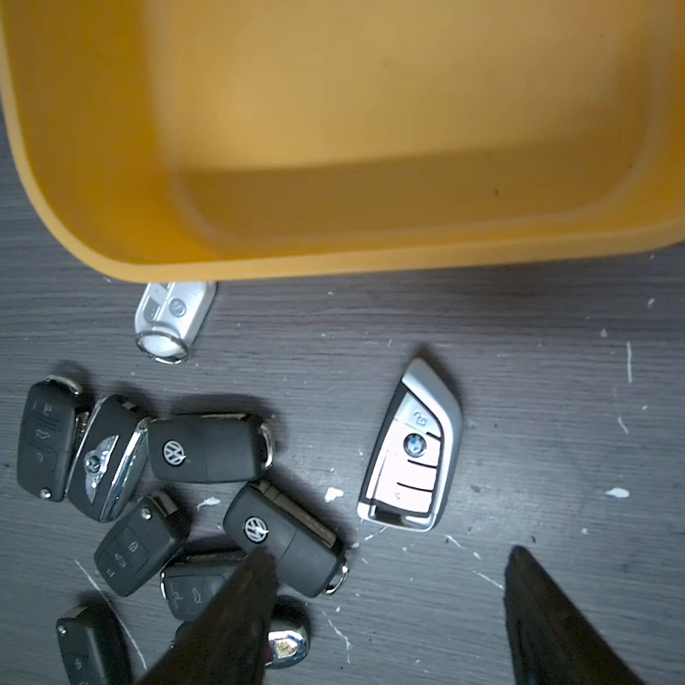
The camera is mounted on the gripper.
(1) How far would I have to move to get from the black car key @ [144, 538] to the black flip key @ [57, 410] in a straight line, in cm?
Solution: 8.3 centimeters.
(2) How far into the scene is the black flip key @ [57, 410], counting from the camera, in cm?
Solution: 21.4 centimeters.
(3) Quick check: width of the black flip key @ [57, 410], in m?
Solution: 0.033 meters.
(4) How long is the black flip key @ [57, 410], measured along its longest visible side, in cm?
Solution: 6.6 centimeters.
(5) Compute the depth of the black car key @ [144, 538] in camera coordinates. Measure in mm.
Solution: 209 millimeters.
